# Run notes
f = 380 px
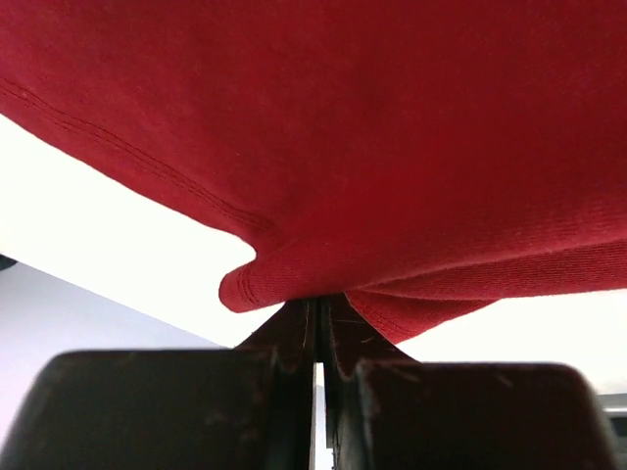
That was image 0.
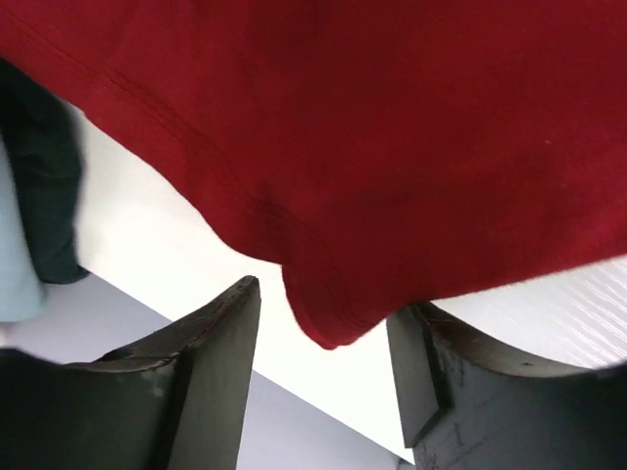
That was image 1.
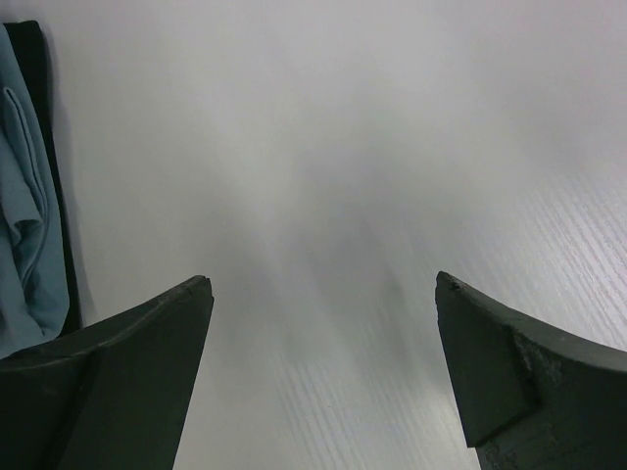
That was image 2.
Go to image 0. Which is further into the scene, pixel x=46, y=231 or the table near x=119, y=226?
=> Pixel x=46, y=231 is deeper.
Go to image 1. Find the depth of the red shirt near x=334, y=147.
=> It's roughly 103 millimeters from the lens.
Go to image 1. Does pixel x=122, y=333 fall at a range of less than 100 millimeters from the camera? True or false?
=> false
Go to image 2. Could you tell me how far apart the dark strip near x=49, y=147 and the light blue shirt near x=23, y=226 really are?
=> They're about 63 millimeters apart.
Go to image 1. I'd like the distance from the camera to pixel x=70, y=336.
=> Looks like 317 millimeters.
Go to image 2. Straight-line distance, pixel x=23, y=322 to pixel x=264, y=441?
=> The distance is about 131 millimeters.
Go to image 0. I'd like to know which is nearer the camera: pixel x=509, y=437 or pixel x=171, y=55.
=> Pixel x=509, y=437, it seems.
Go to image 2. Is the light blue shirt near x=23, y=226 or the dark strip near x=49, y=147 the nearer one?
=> The light blue shirt is nearer.
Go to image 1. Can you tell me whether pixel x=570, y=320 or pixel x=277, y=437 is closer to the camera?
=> Pixel x=570, y=320.
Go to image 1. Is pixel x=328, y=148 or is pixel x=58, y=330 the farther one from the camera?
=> Pixel x=58, y=330 is more distant.
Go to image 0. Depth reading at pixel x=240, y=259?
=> It's 170 millimeters away.
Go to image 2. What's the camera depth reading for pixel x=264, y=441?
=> It's roughly 192 millimeters from the lens.
